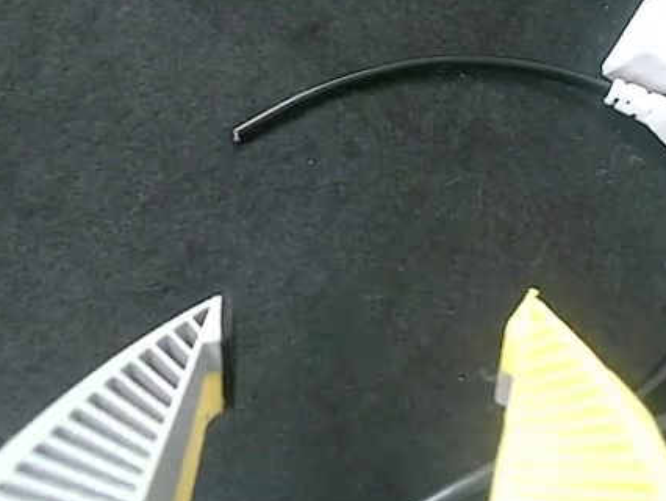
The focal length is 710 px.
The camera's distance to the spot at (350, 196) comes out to 212 mm.
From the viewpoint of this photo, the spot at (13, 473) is 84 mm away.
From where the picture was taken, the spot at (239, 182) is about 207 mm away.
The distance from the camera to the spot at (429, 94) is 231 mm.
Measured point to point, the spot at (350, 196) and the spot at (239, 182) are 33 mm apart.
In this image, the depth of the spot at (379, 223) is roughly 210 mm.
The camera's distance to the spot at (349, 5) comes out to 239 mm.
